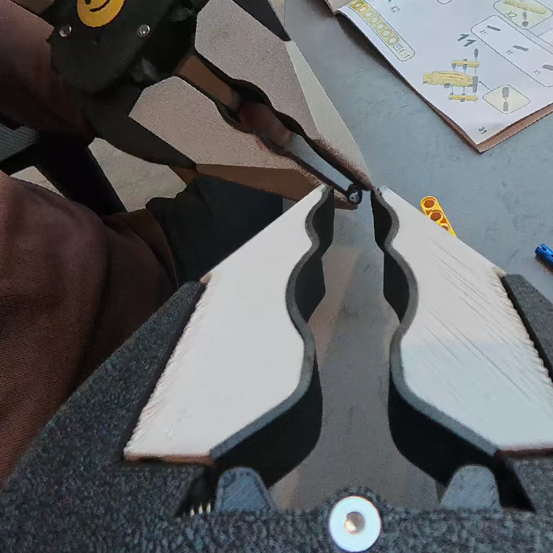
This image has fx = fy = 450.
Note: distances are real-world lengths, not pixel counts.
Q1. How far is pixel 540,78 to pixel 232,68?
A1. Close to 15.5 cm.

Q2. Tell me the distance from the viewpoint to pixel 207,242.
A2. It's about 38.8 cm away.

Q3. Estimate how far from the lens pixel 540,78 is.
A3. Around 20.1 cm.

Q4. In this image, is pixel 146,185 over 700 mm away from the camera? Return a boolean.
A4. True

